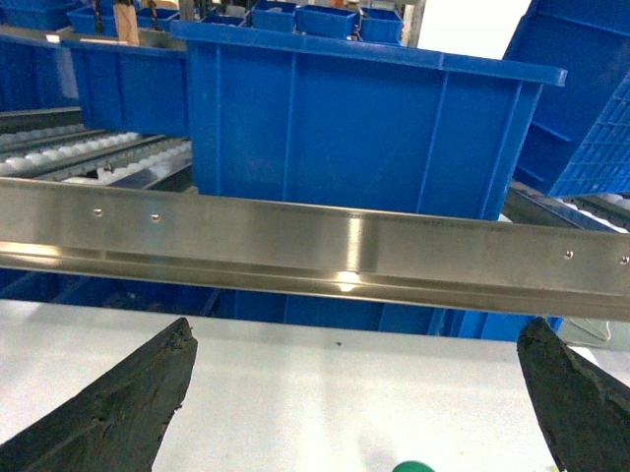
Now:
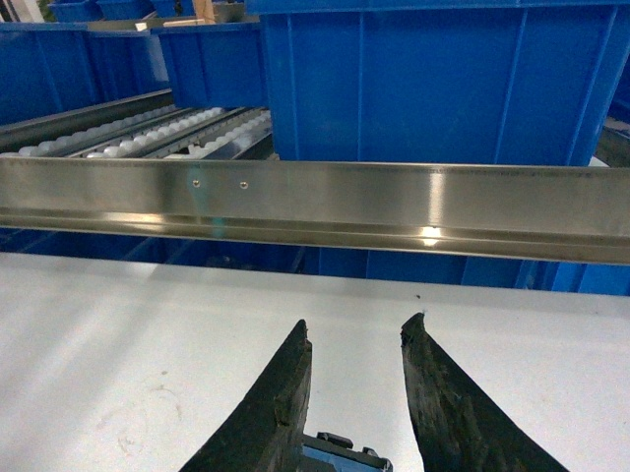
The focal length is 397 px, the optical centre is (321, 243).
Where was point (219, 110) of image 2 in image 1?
[134, 135]
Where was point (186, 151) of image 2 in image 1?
[94, 176]
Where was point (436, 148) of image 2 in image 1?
[361, 194]
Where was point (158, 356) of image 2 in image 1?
[27, 419]
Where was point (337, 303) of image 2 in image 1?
[252, 350]
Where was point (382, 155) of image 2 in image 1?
[307, 197]
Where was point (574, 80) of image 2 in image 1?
[487, 142]
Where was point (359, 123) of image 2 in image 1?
[286, 162]
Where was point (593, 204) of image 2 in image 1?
[503, 257]
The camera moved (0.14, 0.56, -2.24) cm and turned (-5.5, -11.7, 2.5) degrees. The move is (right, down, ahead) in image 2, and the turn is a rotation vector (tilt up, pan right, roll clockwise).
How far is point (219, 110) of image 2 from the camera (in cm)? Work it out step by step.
In image 1: (134, 135)
Lens distortion: small
With the camera's turn undone = (134, 135) rotated by (5.5, 11.7, -2.5) degrees = (217, 109)
Disparity in x = 217 - 219 = -2 px, too small to triangulate
Depth: about 89.8 cm
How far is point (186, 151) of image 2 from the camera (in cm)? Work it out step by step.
In image 1: (94, 176)
Lens distortion: small
With the camera's turn undone = (94, 176) rotated by (5.5, 11.7, -2.5) degrees = (185, 151)
Disparity in x = 185 - 186 = -1 px, too small to triangulate
Depth: about 69.6 cm
